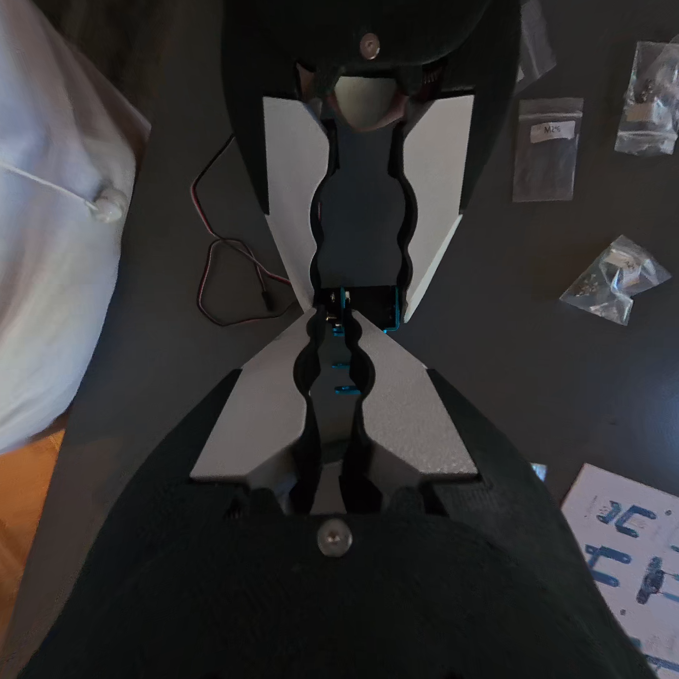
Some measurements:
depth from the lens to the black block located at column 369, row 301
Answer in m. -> 0.156 m
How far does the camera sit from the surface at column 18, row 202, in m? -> 0.127 m
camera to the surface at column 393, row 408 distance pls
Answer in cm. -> 8.1 cm
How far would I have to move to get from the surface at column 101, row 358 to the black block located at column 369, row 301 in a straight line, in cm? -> 19.4 cm
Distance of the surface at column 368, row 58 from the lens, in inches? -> 3.6 in
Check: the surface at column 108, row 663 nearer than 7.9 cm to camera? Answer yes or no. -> yes
